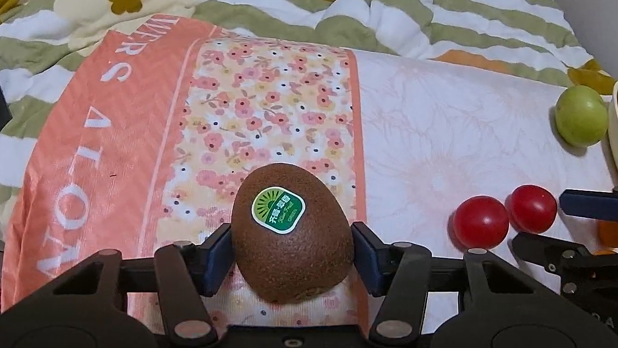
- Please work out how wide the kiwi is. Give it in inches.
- 1.9 inches.
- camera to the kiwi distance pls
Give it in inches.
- 5.1 inches.
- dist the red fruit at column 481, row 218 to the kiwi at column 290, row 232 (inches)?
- 4.2 inches.
